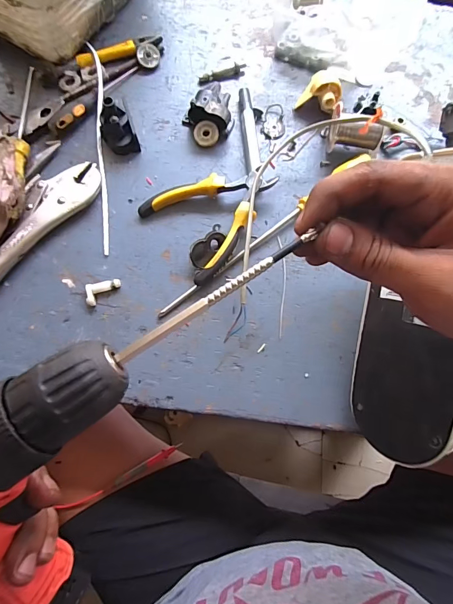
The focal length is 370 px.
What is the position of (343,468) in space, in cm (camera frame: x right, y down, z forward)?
(25.9, 37.0, 83.0)

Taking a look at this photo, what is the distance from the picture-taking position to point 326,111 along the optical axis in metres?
0.450

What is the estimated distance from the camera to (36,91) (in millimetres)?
464

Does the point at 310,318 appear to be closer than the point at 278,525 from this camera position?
Yes

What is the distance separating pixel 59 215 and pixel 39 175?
0.226 ft

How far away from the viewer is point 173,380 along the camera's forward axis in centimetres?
38.5

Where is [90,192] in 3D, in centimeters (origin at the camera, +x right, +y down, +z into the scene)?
(-15.9, -12.8, 42.1)

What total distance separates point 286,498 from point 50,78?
69.5 cm

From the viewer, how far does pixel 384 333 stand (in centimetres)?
33.6

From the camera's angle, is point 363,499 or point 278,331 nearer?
point 278,331

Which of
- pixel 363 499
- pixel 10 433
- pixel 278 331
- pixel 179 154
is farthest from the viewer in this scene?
pixel 363 499

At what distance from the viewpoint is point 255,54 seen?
48.9cm

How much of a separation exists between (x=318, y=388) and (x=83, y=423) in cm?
27.0

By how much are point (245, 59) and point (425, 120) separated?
249mm

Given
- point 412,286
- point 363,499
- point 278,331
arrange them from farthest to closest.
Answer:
point 363,499, point 278,331, point 412,286

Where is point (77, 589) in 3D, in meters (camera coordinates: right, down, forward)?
(-0.110, 0.211, 0.272)

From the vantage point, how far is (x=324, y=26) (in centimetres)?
46.7

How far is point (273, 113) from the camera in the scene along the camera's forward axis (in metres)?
0.463

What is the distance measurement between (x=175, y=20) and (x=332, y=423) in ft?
1.836

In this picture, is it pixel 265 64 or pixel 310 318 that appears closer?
pixel 310 318

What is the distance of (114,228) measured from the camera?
423 millimetres

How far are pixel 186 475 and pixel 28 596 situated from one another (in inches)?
11.55

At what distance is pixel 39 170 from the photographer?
0.434 metres
